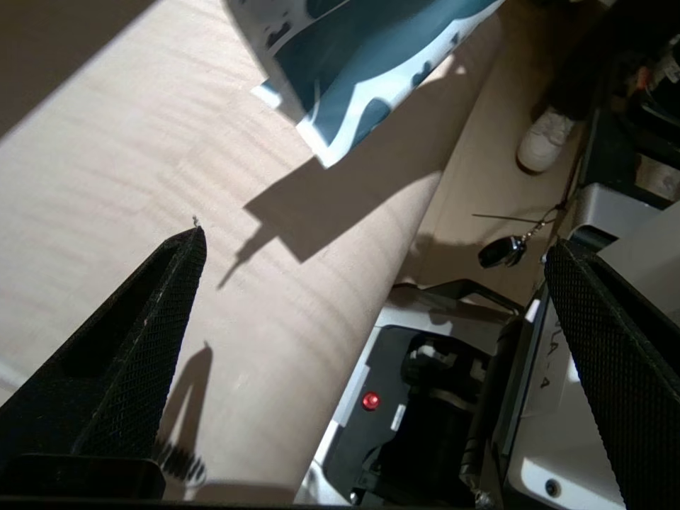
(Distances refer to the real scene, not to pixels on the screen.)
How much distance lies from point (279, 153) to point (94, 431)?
0.688 ft

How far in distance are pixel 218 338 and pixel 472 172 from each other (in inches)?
44.17

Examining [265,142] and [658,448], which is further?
[265,142]

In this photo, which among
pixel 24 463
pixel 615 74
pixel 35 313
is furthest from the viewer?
pixel 615 74

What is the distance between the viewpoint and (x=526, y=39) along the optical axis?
1.506 metres

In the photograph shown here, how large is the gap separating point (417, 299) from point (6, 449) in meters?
0.767

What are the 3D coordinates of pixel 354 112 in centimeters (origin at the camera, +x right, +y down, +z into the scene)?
(0.4, -4.1, 13.3)

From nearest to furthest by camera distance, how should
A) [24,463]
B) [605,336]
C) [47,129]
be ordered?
[24,463] < [605,336] < [47,129]

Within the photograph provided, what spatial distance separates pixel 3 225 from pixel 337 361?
0.169 m

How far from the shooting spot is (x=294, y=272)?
0.234 meters

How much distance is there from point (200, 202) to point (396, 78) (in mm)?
137

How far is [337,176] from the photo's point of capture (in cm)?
26.3

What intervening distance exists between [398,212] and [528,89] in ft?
4.409

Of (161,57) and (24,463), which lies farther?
(161,57)

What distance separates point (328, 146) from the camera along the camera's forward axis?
0.133m

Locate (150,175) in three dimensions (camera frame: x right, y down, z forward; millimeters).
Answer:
(-98, -41, 238)

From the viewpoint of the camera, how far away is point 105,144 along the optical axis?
0.786 ft

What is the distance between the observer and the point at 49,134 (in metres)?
0.235

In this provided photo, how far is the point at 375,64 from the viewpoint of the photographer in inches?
5.23

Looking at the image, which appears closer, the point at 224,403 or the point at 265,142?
the point at 224,403

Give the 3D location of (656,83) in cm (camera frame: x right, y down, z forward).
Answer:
(32.3, -17.4, 46.9)

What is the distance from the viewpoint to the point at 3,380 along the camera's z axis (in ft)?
0.607

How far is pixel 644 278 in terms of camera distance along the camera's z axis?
0.285 metres
